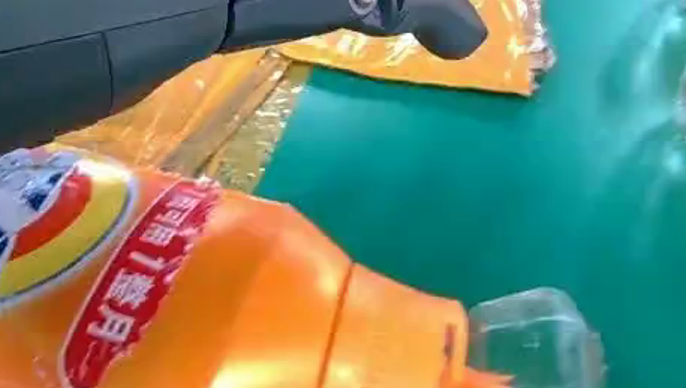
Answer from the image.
Q: Estimate the camera's range to the spot at pixel 463,211.
[A] 15 cm
[B] 25 cm
A: [B] 25 cm
Q: Say the depth of the spot at pixel 504,207.
[A] 14 cm
[B] 26 cm
A: [B] 26 cm
Q: What's the range from the camera to the spot at pixel 578,186?
[A] 27 cm
[B] 14 cm
[C] 7 cm
[D] 52 cm
A: [A] 27 cm
Q: If I'm looking through this camera, how far away is the spot at pixel 572,240?
[A] 87 cm
[B] 25 cm
[C] 46 cm
[D] 164 cm
A: [B] 25 cm
